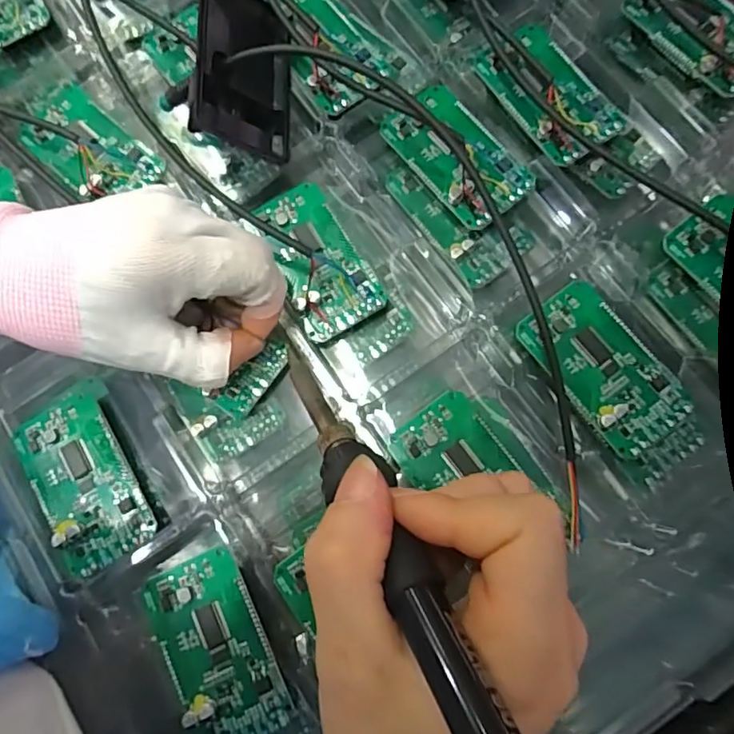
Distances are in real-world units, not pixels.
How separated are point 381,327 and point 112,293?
0.118 meters

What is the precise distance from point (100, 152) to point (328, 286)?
136 millimetres

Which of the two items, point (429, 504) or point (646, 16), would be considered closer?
point (429, 504)

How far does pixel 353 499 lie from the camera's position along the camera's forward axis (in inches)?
5.74

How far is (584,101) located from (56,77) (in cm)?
28.1

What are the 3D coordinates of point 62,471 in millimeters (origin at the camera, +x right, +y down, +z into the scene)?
(-133, 46, 244)

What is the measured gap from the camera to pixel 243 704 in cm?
22.0

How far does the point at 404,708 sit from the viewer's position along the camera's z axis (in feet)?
0.442

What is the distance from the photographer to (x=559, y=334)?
245 millimetres

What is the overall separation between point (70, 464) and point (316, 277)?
0.136 metres

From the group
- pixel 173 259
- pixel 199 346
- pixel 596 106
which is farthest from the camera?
pixel 596 106

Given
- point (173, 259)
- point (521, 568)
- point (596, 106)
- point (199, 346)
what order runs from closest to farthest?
1. point (521, 568)
2. point (173, 259)
3. point (199, 346)
4. point (596, 106)

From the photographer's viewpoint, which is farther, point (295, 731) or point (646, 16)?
point (646, 16)

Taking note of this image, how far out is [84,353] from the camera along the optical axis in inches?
8.36

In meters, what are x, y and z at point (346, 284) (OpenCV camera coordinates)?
(-0.009, -0.038, 0.255)

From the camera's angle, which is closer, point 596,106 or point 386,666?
point 386,666

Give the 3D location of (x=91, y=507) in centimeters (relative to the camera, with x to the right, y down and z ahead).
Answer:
(-11.9, 6.0, 23.9)

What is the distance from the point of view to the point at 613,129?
26.7 cm

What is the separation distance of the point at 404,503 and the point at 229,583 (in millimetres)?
116

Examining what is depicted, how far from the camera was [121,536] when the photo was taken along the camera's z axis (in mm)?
235

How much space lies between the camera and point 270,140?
0.262 m

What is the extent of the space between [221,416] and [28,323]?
0.087 meters

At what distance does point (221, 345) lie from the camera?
0.730 feet
